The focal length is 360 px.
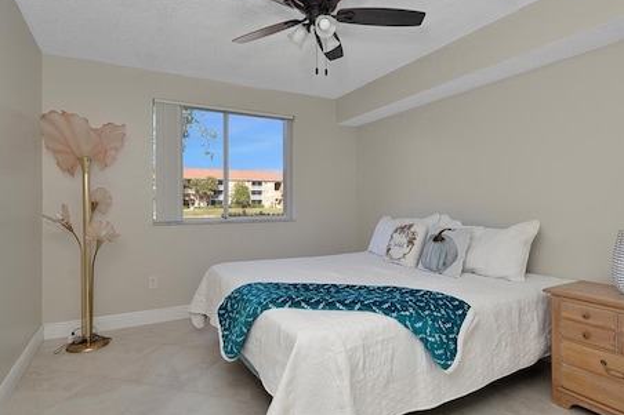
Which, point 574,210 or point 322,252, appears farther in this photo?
point 322,252

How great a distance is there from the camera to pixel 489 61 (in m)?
2.61

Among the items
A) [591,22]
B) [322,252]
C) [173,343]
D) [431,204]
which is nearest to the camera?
[591,22]

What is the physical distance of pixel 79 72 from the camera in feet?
10.8

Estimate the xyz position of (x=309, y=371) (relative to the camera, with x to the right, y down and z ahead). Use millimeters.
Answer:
(-7, 700, 1533)

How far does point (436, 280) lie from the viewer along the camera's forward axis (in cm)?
247

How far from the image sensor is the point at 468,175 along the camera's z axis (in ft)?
10.7

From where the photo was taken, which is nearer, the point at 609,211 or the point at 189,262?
the point at 609,211

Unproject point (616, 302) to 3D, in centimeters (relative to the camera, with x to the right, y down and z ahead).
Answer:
(158, 49, 183)

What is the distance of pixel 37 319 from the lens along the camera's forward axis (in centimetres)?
302

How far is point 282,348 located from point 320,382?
0.24 m

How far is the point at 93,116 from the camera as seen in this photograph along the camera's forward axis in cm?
336

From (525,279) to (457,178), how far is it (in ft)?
3.84

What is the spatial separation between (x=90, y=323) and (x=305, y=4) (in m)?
2.96

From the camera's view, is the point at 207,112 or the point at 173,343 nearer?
the point at 173,343

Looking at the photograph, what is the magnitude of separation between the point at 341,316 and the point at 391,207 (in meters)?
2.61

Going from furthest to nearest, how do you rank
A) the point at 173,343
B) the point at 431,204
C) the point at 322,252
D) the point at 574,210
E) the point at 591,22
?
the point at 322,252 > the point at 431,204 > the point at 173,343 > the point at 574,210 > the point at 591,22

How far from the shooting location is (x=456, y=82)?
297 cm

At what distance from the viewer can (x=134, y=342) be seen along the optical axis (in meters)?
3.10

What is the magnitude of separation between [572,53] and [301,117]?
2.72m

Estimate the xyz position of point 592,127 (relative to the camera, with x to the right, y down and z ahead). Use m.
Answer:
(1.91, -0.54, 2.39)

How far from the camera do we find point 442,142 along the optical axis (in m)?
3.53

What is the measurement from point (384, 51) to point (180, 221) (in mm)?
2565
